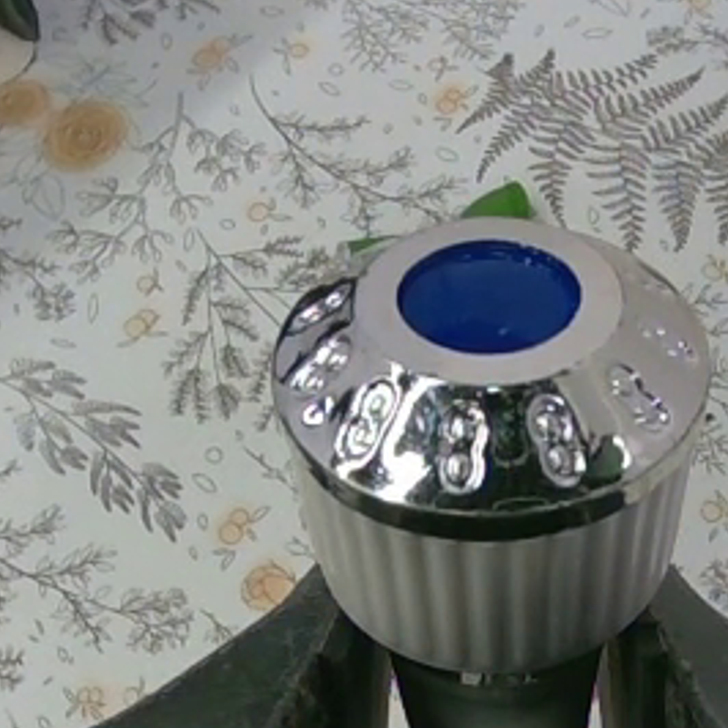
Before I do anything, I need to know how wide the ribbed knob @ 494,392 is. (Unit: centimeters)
3.2 cm

